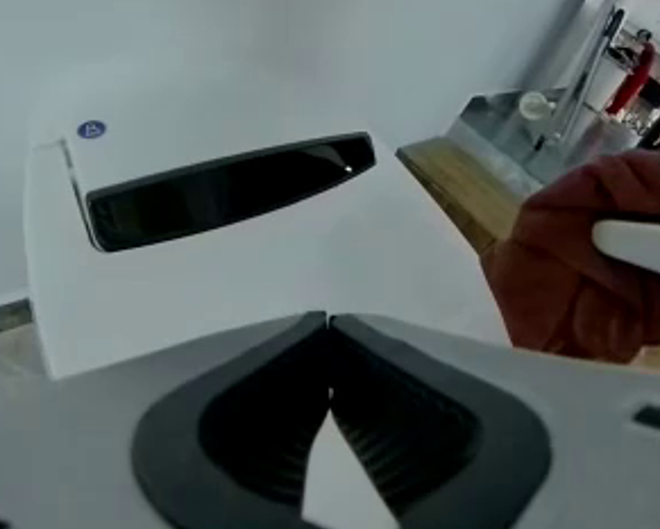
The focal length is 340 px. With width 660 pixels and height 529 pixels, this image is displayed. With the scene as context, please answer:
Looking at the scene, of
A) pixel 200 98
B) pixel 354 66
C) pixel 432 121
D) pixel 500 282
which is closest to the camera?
pixel 500 282

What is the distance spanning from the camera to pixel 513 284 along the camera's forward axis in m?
0.24

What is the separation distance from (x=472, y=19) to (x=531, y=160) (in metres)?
0.73

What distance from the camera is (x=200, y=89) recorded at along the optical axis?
0.973 feet

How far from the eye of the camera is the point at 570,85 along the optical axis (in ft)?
3.65

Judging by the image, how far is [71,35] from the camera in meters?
0.24

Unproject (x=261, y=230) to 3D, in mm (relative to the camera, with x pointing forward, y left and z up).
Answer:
(269, 54, 25)

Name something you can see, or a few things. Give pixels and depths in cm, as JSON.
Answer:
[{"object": "toilet", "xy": [266, 271], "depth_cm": 25.7}]

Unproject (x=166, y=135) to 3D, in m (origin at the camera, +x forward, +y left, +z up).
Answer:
(0.241, 0.131, 0.096)

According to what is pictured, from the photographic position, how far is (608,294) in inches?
7.75

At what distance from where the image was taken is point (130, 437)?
0.180 ft

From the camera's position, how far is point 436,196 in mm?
1046

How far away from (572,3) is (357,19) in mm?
1581

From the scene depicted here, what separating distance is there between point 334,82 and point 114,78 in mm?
419

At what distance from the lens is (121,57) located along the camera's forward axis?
0.30 meters

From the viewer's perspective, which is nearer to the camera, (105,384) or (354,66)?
(105,384)

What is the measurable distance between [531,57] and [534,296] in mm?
1693

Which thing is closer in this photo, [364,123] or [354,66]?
[364,123]
